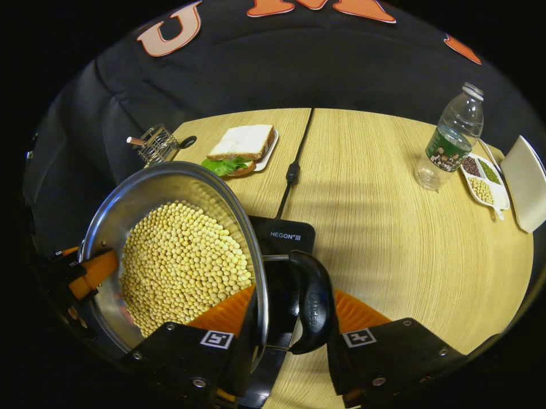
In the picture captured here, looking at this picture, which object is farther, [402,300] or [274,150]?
[274,150]

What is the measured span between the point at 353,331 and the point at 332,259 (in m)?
0.146

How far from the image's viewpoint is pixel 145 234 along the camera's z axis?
0.188 metres

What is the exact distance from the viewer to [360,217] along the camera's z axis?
221mm

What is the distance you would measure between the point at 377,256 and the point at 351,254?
3.6 centimetres

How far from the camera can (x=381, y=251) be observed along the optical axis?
0.626 ft

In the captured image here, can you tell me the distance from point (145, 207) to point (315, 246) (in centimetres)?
22.4

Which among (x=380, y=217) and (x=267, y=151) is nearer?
(x=380, y=217)

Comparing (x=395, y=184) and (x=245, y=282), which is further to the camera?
(x=395, y=184)

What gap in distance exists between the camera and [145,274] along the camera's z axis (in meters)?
0.165

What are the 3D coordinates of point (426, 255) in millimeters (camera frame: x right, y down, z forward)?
(203, 76, 169)

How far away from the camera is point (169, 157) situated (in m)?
0.380

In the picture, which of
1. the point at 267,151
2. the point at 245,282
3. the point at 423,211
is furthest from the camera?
the point at 267,151

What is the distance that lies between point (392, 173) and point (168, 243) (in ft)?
1.115

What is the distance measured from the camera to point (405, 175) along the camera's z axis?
240 millimetres

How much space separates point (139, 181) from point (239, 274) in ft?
0.521

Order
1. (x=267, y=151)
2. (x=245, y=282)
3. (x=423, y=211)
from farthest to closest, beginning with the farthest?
(x=267, y=151) → (x=423, y=211) → (x=245, y=282)

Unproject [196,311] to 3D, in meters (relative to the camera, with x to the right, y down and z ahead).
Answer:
(-0.078, 0.118, 0.139)

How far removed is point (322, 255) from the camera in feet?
0.668

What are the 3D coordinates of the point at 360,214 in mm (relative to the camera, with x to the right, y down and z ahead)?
(118, 15, 223)

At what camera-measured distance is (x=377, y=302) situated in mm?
156

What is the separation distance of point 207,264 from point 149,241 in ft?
0.302

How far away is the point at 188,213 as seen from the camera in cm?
18.8
